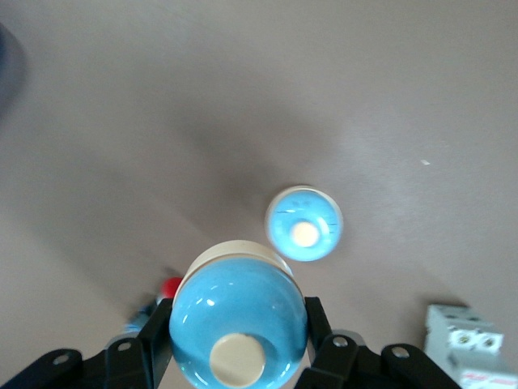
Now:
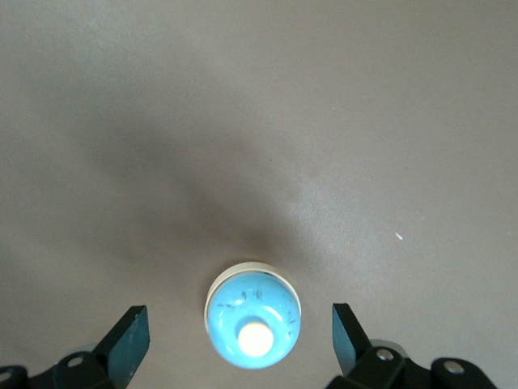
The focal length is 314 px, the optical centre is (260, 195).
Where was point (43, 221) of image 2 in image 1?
[151, 159]
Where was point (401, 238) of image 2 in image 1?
[427, 164]
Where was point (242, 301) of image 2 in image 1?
[294, 209]
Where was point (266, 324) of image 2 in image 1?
[313, 224]
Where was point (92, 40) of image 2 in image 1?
[178, 21]
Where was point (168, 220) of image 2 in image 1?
[238, 154]
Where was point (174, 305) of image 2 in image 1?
[244, 220]
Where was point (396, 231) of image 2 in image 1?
[422, 158]
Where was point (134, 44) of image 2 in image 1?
[208, 21]
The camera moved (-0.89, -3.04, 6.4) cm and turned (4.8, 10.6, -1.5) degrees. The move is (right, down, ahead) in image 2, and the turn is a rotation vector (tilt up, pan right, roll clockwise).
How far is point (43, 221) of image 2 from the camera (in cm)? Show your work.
Same point in image 1: (151, 159)
Lens distortion: small
Without the rotation = (151, 159) rotated by (-4.8, -10.6, 1.5) degrees = (82, 180)
Disparity in y = 180 - 221 = -41 px
Pixels from centre = 180 - 195 = -15 px
Depth = (focal length * move down - pixels from centre * move ahead) / disparity = (314 * (-3.04) - (-15) * 6.4) / (-41) = (-954.56 - (-96)) / (-41) = -858.56 / (-41) = 20.9 cm
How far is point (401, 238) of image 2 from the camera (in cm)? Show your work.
Same point in image 1: (427, 164)
Lens distortion: small
Without the rotation = (427, 164) rotated by (-4.8, -10.6, 1.5) degrees = (358, 195)
Disparity in x = 358 - 401 = -43 px
Pixels from centre = 358 - 260 = 98 px
Depth = (focal length * move right - pixels from centre * move ahead) / disparity = (314 * (-0.89) - 98 * 6.4) / (-43) = (-279.46 - 627.2) / (-43) = -906.66 / (-43) = 21.1 cm
